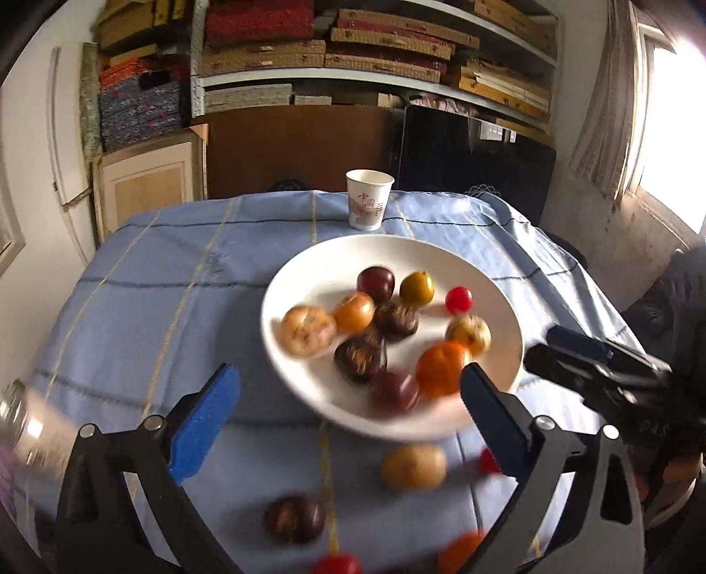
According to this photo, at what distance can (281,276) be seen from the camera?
0.266 metres

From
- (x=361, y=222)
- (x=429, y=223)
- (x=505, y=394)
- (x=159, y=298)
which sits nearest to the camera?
(x=505, y=394)

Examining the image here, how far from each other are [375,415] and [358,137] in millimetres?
1175

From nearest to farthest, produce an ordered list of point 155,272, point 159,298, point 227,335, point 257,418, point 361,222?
1. point 257,418
2. point 227,335
3. point 159,298
4. point 155,272
5. point 361,222

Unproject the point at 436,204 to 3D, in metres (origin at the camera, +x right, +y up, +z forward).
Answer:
(0.180, 0.180, 0.522)

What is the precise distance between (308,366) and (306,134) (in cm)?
111.0

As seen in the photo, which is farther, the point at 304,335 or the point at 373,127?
the point at 373,127

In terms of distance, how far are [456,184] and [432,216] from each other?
84.4cm

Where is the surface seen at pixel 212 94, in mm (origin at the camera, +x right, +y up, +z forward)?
(-602, 869, 850)

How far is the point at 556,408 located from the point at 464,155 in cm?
119.4

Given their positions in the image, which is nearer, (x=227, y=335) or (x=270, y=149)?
(x=227, y=335)

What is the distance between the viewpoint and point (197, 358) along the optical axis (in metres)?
0.222

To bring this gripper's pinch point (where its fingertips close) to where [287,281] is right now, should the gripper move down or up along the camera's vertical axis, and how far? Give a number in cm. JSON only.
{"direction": "up", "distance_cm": 4.4}

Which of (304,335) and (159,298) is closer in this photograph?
(304,335)

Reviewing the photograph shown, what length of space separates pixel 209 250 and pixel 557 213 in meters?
1.746

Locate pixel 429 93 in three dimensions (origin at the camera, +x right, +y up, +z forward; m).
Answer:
(0.391, 0.963, 1.023)

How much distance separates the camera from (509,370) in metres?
0.205

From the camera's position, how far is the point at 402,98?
1.080 metres

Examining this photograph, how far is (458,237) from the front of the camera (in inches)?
17.31

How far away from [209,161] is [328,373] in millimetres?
1176

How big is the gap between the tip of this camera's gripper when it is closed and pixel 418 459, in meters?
0.081

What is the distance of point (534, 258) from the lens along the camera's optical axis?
1.335ft

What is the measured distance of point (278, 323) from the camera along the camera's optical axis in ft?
0.749

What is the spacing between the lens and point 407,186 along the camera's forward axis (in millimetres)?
1157

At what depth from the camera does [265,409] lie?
196mm

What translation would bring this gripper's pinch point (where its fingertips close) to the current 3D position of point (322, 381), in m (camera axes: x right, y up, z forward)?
(-0.021, -0.037, 0.075)

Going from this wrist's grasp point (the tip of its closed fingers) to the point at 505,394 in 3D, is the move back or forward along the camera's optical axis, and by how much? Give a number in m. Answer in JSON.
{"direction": "back", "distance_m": 0.051}
